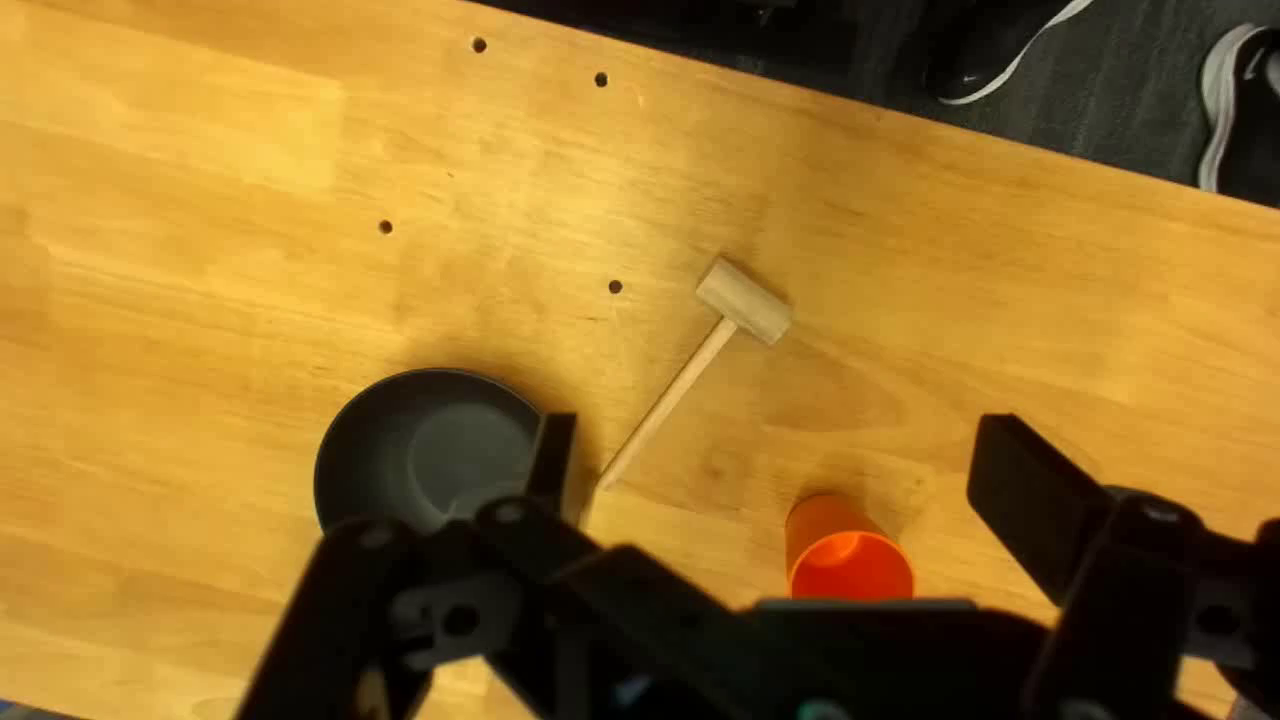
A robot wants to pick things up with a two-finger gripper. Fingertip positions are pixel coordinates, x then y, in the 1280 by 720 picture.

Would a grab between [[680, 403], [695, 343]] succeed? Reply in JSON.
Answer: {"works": false, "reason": "finger_hits_object"}

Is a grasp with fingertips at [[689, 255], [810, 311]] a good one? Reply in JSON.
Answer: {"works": false, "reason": "off_balance"}

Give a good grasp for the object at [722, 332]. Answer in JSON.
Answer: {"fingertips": [[656, 374], [696, 399]]}

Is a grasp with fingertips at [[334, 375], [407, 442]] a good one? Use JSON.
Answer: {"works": true}

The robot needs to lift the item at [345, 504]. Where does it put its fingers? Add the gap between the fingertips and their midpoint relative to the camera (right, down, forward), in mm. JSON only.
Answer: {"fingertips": [[365, 369], [427, 438]], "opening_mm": 60, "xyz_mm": [-162, 27, 483]}

